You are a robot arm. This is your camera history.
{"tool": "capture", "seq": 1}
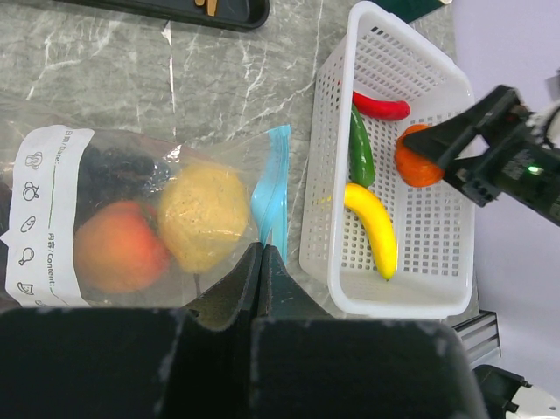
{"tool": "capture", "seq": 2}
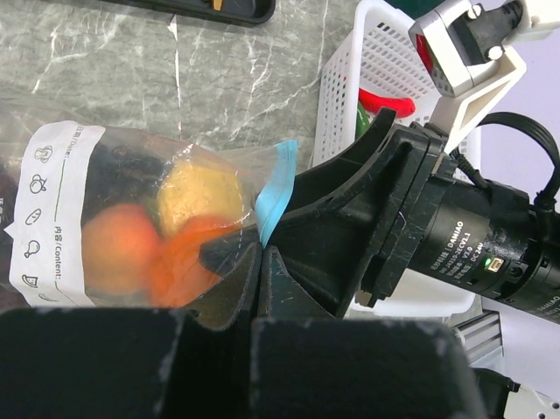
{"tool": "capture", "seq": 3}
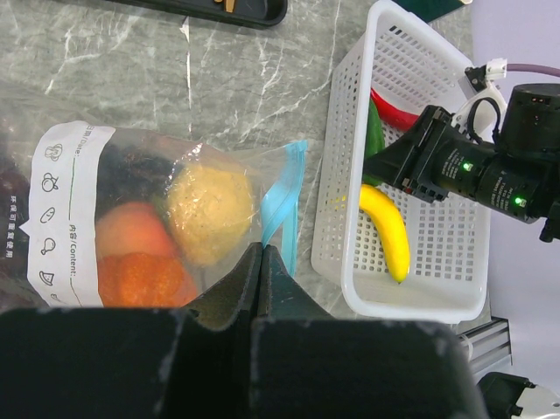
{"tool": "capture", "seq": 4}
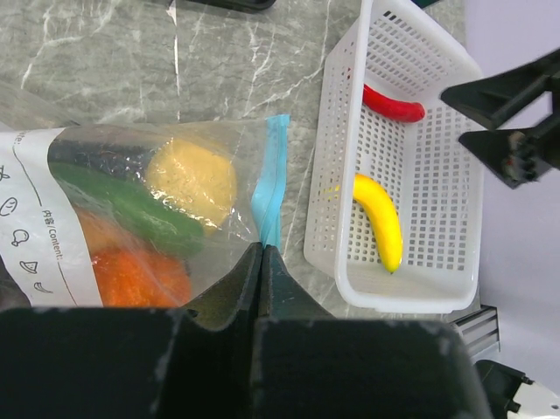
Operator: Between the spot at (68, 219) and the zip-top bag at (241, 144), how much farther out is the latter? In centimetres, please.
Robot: 16.3 cm
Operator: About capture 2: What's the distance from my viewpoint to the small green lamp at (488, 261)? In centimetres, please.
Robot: 16.5 cm
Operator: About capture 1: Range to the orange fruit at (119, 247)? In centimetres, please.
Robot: 25.5 cm
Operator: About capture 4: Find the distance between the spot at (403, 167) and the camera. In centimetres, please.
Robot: 53.8 cm
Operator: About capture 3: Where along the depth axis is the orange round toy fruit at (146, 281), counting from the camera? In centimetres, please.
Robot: 21.7 cm
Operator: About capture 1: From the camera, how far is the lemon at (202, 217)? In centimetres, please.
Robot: 26.6 cm
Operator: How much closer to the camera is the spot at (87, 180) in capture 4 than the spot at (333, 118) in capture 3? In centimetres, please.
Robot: 21.2 cm
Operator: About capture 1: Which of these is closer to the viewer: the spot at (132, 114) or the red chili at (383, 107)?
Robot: The spot at (132, 114)
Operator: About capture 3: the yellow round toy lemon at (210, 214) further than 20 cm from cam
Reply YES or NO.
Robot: YES
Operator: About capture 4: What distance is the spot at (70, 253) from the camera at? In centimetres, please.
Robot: 19.6 cm
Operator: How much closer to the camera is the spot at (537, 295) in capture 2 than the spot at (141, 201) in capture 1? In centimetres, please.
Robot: 11.1 cm
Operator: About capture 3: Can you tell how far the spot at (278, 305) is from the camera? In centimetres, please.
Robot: 8.2 cm
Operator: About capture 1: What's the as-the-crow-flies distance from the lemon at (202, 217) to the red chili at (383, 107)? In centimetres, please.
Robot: 35.1 cm
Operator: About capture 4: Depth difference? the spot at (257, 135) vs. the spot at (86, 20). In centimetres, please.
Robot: 8.3 cm
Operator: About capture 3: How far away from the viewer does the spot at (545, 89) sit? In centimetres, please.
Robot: 28.0 cm
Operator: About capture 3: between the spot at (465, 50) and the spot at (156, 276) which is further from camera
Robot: The spot at (465, 50)
